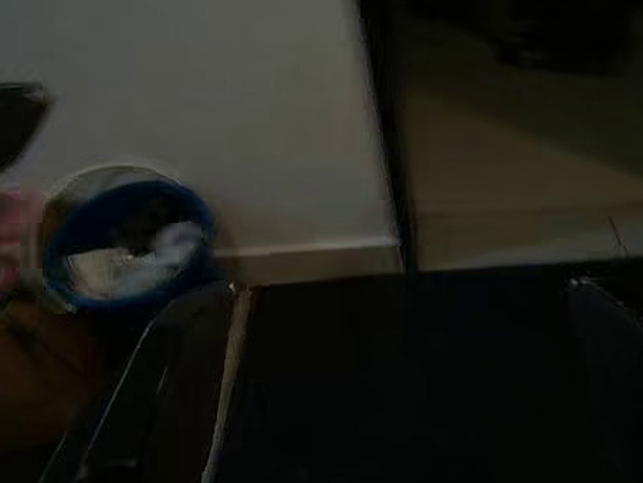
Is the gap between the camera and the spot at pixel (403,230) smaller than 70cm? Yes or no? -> No
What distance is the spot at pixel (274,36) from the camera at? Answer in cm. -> Its depth is about 81.2cm.
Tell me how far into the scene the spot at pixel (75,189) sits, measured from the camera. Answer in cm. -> Approximately 101.9cm.
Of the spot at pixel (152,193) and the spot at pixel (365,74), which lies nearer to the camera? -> the spot at pixel (365,74)
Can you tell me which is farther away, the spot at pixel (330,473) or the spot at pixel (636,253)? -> It's the spot at pixel (636,253).
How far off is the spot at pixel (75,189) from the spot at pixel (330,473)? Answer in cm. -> They're about 63.3cm apart.
